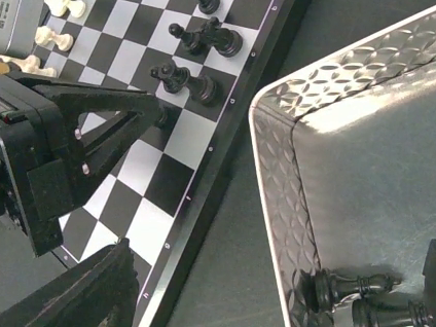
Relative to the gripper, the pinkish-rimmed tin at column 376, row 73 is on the right.
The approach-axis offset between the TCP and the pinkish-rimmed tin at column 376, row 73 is 121 mm.
